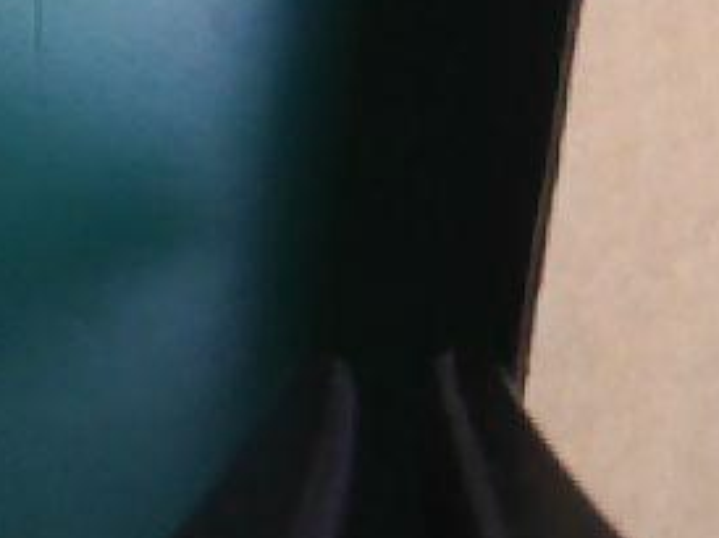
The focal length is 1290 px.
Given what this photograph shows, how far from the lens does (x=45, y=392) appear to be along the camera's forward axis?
163 mm

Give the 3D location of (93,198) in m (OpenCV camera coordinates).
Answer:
(-0.032, -0.009, 0.158)

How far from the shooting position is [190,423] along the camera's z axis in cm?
17.1

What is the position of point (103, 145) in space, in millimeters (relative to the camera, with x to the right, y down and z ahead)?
(-31, -15, 156)

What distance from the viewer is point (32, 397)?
6.39 inches

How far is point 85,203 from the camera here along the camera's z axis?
6.21 inches

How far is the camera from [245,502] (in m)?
0.09

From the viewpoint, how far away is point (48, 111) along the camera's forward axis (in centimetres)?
15.3

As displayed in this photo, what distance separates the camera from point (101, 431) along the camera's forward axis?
0.548 feet

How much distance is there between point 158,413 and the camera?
0.17 meters

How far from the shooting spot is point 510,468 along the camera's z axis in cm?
9.6
